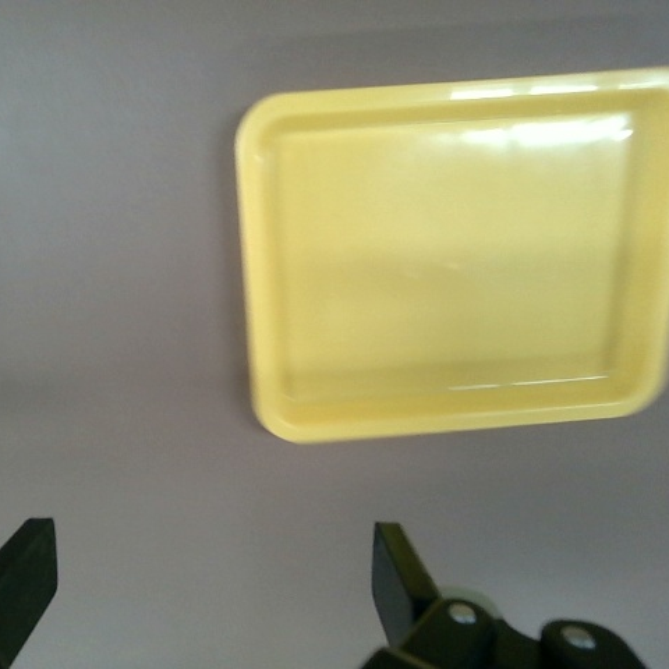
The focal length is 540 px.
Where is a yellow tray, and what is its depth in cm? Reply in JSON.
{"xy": [463, 250], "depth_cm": 43.1}
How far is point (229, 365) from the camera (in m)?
0.452
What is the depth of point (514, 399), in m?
0.455
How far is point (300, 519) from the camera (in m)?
0.493
